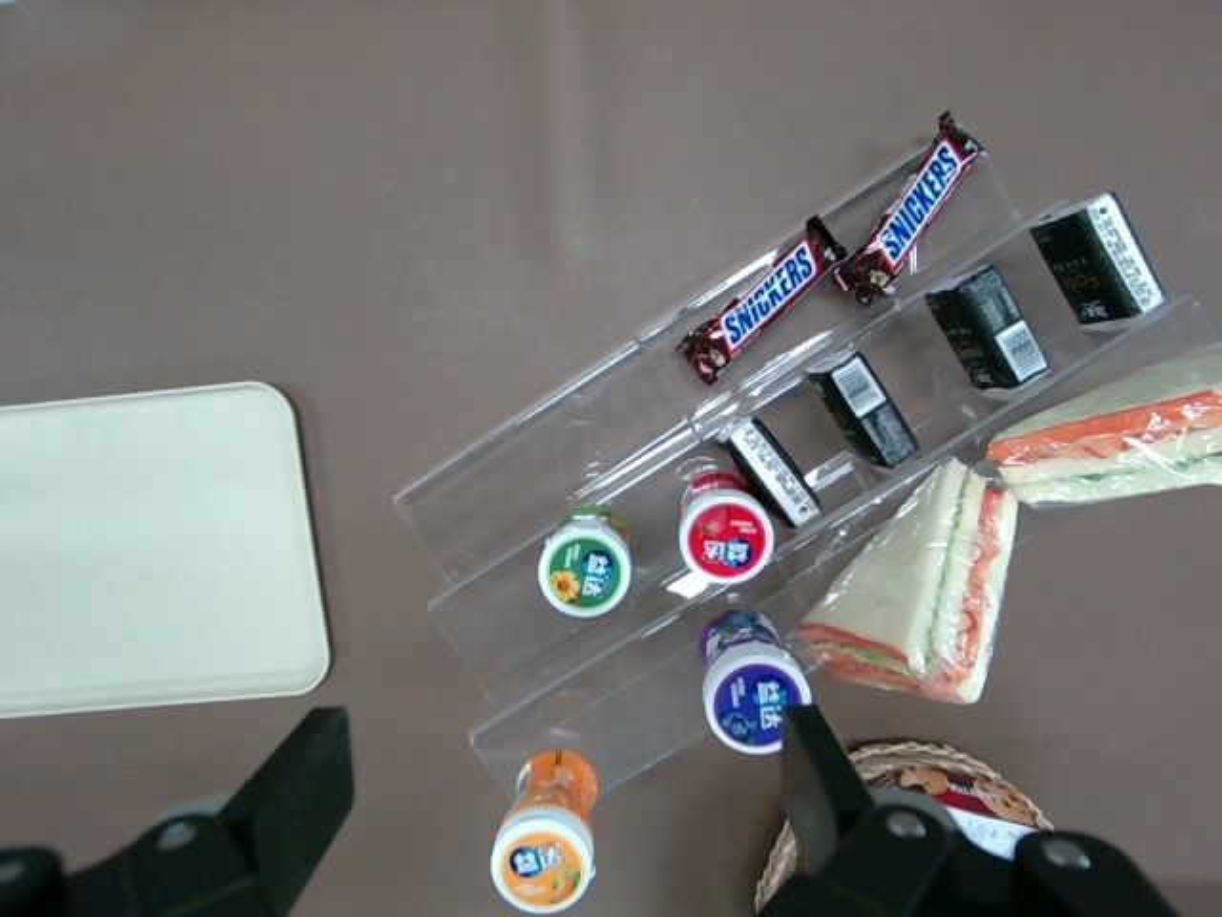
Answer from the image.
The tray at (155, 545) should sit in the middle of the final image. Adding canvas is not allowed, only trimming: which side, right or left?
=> right
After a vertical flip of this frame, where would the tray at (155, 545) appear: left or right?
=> left
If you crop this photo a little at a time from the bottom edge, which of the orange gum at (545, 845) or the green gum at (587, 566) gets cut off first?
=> the orange gum
